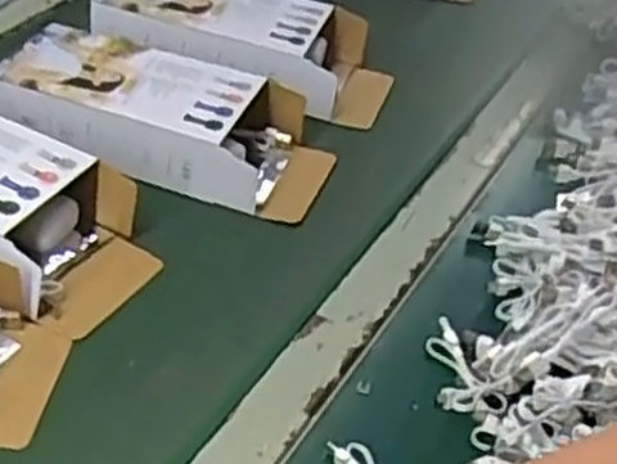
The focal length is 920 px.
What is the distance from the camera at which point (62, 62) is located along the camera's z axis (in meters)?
0.702

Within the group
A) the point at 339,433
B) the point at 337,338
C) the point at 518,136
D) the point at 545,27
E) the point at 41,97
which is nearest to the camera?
the point at 339,433

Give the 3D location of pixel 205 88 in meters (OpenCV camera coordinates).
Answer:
(-0.078, -0.107, 0.693)

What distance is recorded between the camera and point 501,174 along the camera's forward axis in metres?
0.730

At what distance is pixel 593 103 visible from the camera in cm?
77.4

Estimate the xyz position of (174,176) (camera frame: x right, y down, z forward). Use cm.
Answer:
(-9.8, -4.0, 67.0)

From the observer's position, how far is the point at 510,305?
0.569 meters

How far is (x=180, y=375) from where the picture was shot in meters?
0.569

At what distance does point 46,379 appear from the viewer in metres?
0.532

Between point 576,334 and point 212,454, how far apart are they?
0.226 m

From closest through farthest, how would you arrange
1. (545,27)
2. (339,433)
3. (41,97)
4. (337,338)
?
(339,433) < (337,338) < (41,97) < (545,27)

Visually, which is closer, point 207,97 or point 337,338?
point 337,338

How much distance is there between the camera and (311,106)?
30.38 inches

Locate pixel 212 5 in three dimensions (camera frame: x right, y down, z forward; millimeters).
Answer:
(-81, -189, 783)

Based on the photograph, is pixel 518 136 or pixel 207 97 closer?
pixel 207 97

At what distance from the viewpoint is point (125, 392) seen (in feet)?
1.788

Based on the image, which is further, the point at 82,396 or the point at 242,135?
the point at 242,135

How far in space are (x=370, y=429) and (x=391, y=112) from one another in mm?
375

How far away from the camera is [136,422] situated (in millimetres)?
533

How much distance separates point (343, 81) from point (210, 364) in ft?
1.137

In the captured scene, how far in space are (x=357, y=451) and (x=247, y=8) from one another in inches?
17.04

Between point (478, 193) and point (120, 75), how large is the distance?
0.286 meters

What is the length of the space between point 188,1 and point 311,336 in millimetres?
355
